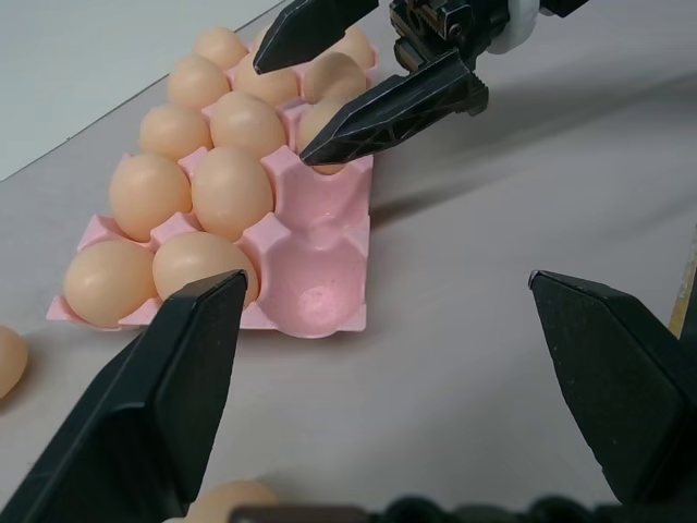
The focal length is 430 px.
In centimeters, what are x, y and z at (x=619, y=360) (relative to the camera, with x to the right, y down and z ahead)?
(4.6, 1.6, 7.2)

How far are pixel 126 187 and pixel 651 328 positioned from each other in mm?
208

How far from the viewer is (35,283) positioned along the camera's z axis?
220 millimetres

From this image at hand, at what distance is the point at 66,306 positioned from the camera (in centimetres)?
17.9

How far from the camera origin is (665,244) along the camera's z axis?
0.686 feet

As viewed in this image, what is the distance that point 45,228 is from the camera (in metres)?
0.24

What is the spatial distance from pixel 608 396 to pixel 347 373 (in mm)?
117

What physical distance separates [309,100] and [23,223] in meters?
0.18

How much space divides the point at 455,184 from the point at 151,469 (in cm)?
21.4

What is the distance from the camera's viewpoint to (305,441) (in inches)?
6.44

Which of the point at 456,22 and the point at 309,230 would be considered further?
the point at 309,230

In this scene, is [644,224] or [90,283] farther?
[644,224]

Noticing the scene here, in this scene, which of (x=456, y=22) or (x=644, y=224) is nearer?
(x=456, y=22)

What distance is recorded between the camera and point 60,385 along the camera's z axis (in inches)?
7.32

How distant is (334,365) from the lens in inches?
7.17

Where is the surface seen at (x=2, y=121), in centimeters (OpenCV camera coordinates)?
(-25.3, -10.5, 31.0)

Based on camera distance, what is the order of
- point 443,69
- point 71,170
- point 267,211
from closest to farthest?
point 443,69, point 267,211, point 71,170

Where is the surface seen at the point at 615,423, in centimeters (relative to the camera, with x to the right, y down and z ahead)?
(4.6, 2.7, 7.3)

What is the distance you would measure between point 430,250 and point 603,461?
0.15 meters

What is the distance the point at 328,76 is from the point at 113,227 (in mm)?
140

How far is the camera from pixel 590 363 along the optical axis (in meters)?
0.08

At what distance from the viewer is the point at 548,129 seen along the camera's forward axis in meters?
0.26

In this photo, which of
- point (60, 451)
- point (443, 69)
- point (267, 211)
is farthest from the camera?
point (267, 211)
